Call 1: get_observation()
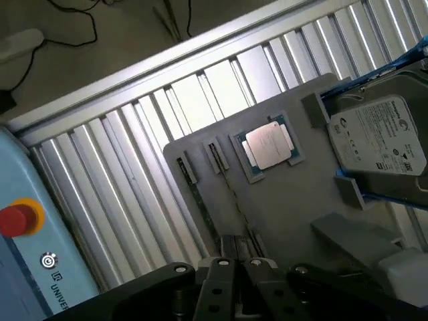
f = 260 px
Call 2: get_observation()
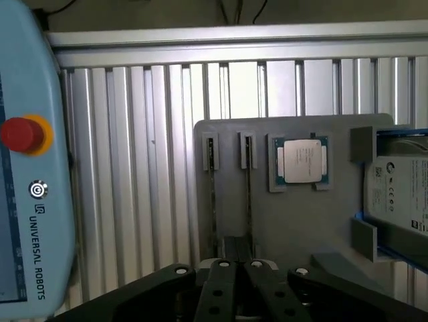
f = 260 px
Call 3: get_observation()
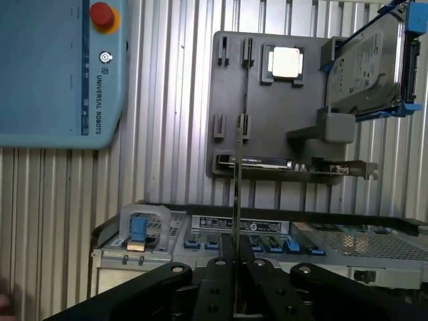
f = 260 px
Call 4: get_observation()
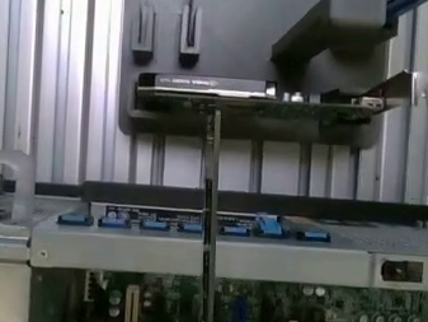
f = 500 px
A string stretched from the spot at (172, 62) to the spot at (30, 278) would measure 0.216m.
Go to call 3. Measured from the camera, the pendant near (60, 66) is 0.355m away.
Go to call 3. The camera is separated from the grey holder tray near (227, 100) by 0.388m.
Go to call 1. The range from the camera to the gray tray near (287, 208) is 0.290m.
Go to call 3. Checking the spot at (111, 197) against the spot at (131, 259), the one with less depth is the spot at (131, 259).
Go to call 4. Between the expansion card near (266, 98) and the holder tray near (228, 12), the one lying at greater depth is the holder tray.
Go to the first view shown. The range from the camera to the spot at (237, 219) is 0.291m.
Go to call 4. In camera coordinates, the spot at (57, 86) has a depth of 0.387m.
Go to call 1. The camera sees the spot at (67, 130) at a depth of 0.294m.
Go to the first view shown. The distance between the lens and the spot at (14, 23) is 1.107m.
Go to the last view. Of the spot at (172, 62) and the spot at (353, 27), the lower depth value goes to the spot at (353, 27).
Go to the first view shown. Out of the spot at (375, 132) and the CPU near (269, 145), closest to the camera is the spot at (375, 132).
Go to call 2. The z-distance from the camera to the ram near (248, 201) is 0.270m.
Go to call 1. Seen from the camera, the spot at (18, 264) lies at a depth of 0.262m.
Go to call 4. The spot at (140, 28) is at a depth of 0.370m.
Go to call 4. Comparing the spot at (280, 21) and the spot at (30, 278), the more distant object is the spot at (280, 21).
